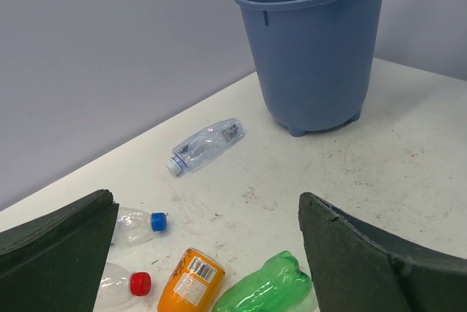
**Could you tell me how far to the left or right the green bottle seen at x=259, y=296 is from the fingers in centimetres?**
right by 5.6 centimeters

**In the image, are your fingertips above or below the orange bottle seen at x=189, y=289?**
above

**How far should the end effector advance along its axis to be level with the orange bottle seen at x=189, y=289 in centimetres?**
4.0 centimeters

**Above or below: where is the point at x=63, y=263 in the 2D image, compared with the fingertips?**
below

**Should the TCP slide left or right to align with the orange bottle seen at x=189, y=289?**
left

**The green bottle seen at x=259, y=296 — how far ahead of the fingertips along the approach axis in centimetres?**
3.0 centimeters

